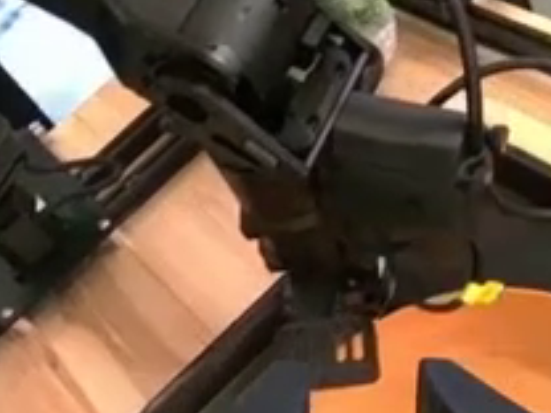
| shallower of the spot at pixel 316,297 and the spot at pixel 231,176 | the spot at pixel 231,176 |
| farther object (the spot at pixel 33,149 | the spot at pixel 59,9) | the spot at pixel 33,149 |
| depth diff the spot at pixel 30,215 - the spot at pixel 215,109 | 33.9 cm |
| 3D distance between the spot at pixel 30,215 and the spot at pixel 59,9 | 35.4 cm |
| the spot at pixel 107,361 depth estimate | 65.1 cm |
| the spot at pixel 107,361 to the spot at pixel 215,109 straight line | 35.2 cm |
